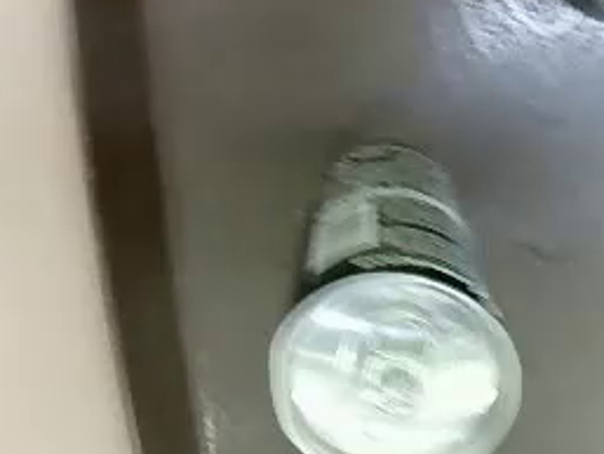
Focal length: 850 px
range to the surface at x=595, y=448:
31.8 cm
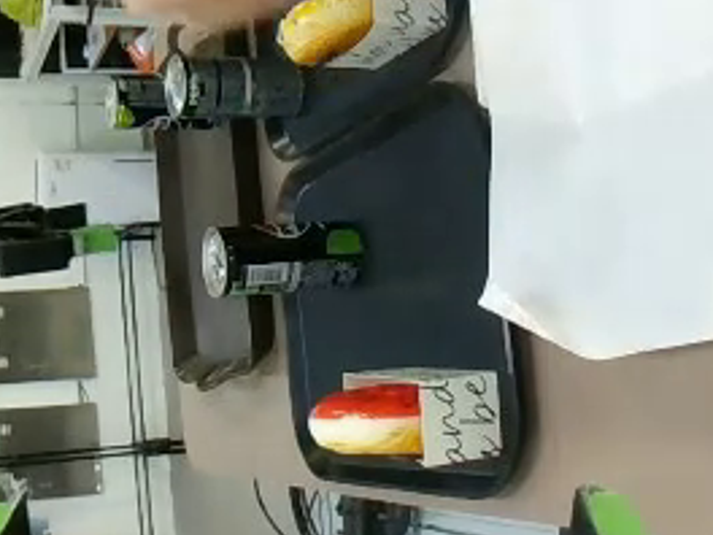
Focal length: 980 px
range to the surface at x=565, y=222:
46.2 cm
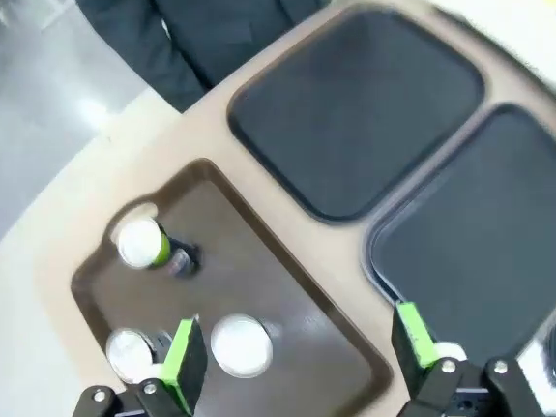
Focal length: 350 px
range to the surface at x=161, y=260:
33.7 cm
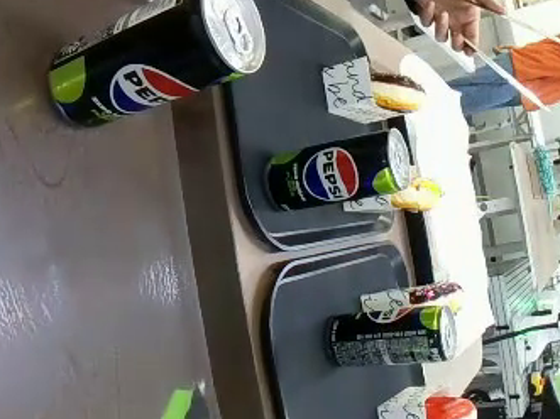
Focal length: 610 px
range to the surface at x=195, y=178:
42.2 cm
